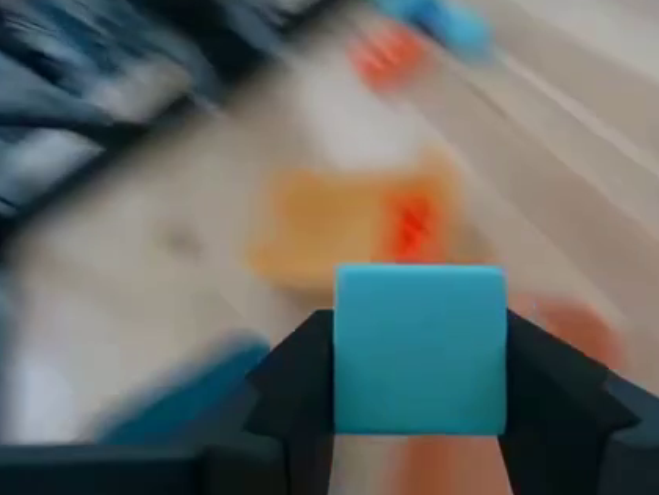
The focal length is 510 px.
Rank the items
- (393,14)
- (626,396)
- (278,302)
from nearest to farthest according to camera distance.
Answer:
1. (626,396)
2. (278,302)
3. (393,14)

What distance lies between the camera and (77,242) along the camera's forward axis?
23.37 inches

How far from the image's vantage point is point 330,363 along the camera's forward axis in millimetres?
84

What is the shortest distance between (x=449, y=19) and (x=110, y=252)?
0.42m

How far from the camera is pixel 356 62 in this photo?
1.781 feet

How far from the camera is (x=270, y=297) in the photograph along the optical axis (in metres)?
0.41

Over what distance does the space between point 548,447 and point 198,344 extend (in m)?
0.38

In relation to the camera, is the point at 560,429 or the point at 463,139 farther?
the point at 463,139

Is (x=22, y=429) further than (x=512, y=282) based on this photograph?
Yes

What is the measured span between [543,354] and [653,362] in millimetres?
237

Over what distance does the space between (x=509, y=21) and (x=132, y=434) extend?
1.545ft

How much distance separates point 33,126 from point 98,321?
0.778 ft

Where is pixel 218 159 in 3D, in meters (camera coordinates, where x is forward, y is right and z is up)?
(0.559, -0.118, 0.096)

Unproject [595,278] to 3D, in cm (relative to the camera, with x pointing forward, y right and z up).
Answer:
(30.1, 16.6, -1.9)

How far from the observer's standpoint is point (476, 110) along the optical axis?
16.74 inches

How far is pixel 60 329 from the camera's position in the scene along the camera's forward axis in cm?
51.9

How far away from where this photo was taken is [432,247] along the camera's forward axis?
13.32 inches

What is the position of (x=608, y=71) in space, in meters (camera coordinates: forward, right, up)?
(0.384, 0.222, 0.140)

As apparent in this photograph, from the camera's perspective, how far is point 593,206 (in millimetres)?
328

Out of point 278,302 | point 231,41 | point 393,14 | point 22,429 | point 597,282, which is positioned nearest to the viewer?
point 597,282

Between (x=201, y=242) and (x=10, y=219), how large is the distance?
0.31 meters

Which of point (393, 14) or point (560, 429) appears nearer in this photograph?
point (560, 429)

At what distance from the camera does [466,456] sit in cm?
27.1
